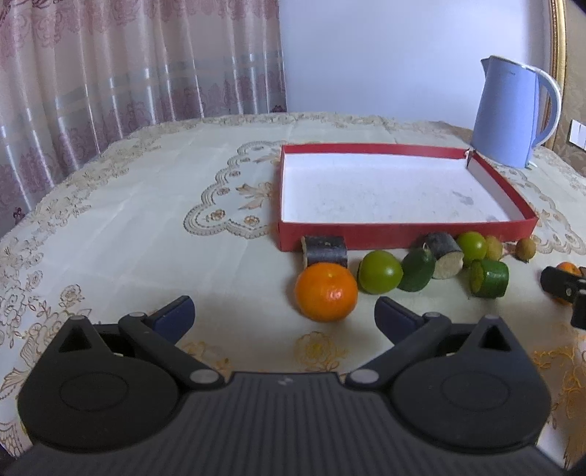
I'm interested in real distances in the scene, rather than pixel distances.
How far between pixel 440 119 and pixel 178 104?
1103mm

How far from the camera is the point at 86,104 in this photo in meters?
0.571

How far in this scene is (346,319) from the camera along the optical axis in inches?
7.45

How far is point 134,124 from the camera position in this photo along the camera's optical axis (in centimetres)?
78.0

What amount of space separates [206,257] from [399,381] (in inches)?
8.62

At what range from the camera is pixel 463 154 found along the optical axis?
36.3cm

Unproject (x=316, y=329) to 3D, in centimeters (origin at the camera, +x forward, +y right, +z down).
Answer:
(18.4, 2.2, 6.9)

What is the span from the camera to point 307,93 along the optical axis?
1223 millimetres

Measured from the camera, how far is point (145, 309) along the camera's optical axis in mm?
199

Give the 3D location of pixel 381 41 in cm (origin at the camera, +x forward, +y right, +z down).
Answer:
(91.3, 41.6, -81.7)

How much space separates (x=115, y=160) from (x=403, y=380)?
617mm

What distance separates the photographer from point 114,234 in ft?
0.932

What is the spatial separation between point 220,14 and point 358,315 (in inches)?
46.21

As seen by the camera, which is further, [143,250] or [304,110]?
[304,110]

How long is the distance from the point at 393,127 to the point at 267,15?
98.7 cm

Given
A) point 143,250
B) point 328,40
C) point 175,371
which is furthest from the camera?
point 328,40

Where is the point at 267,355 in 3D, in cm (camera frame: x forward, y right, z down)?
(16.8, -1.1, 8.2)

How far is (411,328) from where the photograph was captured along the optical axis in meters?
0.094

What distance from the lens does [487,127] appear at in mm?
422

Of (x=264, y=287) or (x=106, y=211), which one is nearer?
(x=264, y=287)

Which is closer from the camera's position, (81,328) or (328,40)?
(81,328)

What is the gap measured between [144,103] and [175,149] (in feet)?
1.486

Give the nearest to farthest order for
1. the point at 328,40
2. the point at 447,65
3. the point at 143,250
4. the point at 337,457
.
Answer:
the point at 337,457 < the point at 143,250 < the point at 447,65 < the point at 328,40
